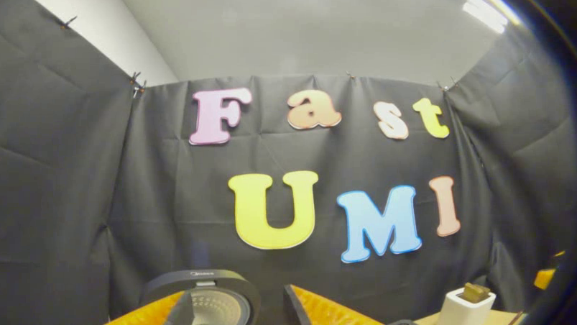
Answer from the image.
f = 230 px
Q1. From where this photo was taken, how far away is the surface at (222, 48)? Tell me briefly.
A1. The surface at (222, 48) lies at roughly 2578 millimetres from the camera.

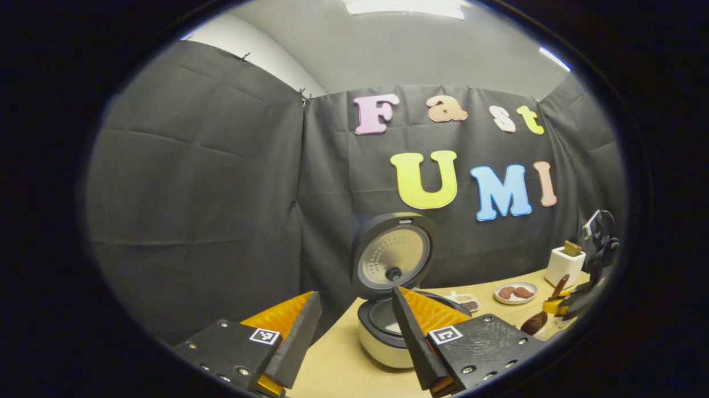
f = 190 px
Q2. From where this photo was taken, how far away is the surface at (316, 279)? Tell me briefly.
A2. The surface at (316, 279) lies at roughly 924 millimetres from the camera.

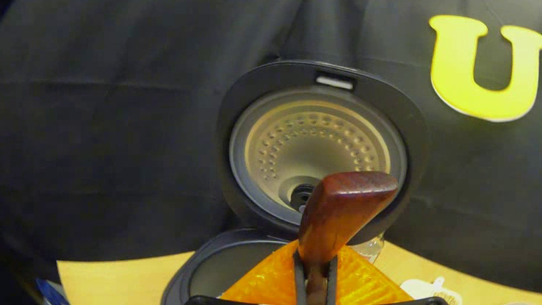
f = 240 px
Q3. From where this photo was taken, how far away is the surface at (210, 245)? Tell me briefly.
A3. The surface at (210, 245) lies at roughly 285 millimetres from the camera.

